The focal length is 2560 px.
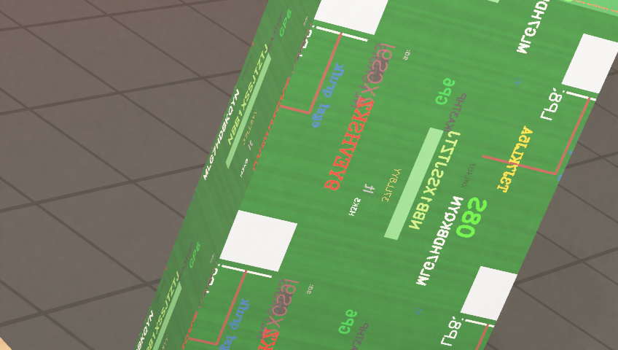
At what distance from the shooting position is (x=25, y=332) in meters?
0.798

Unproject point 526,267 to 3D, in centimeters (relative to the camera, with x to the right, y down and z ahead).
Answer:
(8.4, 3.5, 98.2)

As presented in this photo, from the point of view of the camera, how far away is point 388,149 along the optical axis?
2.353 feet

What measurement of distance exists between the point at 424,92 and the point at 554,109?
3.9 cm

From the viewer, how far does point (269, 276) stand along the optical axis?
729 mm

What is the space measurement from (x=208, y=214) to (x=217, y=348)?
39mm

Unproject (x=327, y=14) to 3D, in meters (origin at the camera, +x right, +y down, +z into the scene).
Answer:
(0.005, -0.044, 0.693)

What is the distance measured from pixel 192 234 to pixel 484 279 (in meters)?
0.087

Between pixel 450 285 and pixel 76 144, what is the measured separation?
0.765 feet

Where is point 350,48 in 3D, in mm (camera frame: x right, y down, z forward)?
(11, -35, 700)

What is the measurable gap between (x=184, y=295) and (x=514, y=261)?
0.096m

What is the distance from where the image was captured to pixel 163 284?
76.7 centimetres

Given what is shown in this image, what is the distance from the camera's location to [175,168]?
947mm

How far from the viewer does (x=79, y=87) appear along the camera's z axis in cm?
98.1

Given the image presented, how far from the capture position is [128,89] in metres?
0.996

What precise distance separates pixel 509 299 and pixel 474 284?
0.208 metres

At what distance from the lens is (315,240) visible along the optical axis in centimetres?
72.6

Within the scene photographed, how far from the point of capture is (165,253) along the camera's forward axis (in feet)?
2.893
